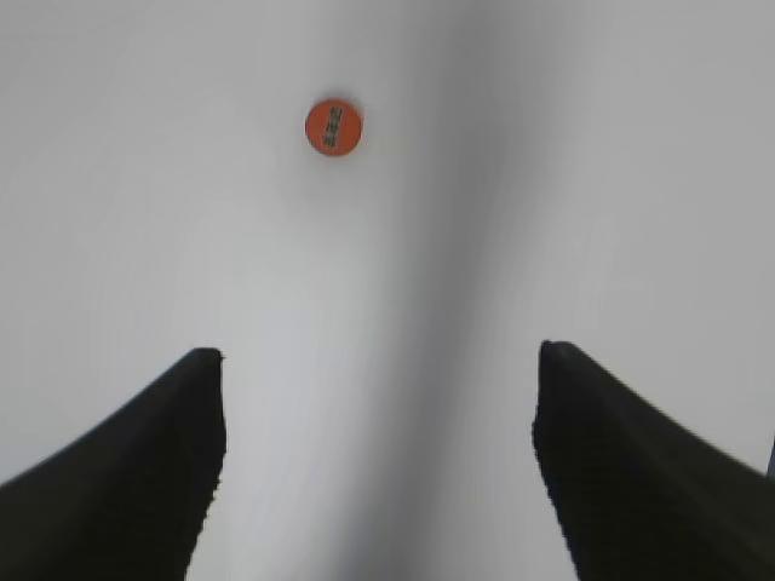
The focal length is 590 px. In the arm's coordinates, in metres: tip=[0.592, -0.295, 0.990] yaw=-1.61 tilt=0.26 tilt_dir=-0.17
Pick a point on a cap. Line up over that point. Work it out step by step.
Cap: pixel (333, 127)
Going straight down, the gripper lands at: (364, 249)
Error right in the image ≈ -0.016 m
Error up in the image ≈ 0.064 m
Image right, in the arm's axes = (cos(yaw), sin(yaw)) = (cos(-1.61), sin(-1.61)) = (-0.039, -0.999)
Image up, in the arm's axes = (-sin(yaw), cos(yaw)) = (0.999, -0.039)
Move = error right × image right + error up × image up = -0.016 × (-0.039, -0.999) + 0.064 × (0.999, -0.039) = (0.065, 0.013) m
New position = tip + move = (0.592, -0.295) + (0.065, 0.013) = (0.657, -0.282) m
Length of the move = √(0.065² + 0.013²) = 0.066 m
Lined up before moving (within 0.02 m)? 0.066 ≥ 0.02, so no
